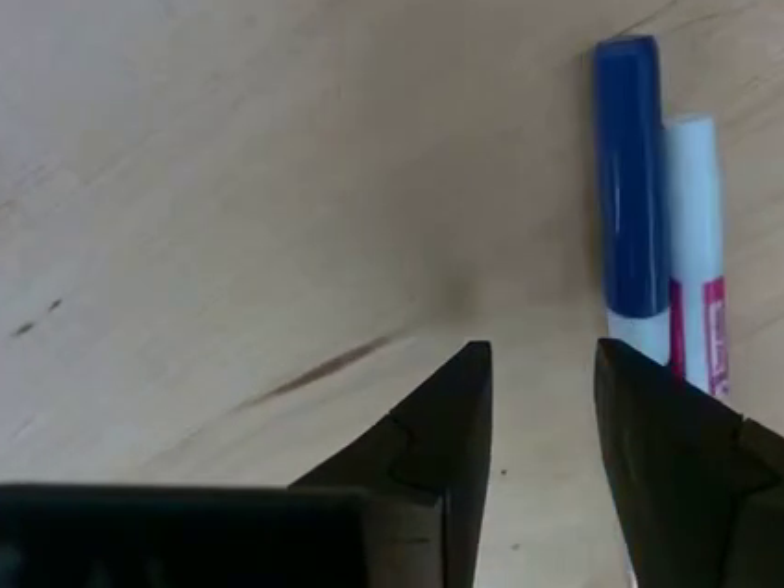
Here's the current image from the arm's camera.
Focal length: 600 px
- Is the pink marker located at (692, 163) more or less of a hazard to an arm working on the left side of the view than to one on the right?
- less
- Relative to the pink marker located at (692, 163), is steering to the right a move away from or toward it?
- toward
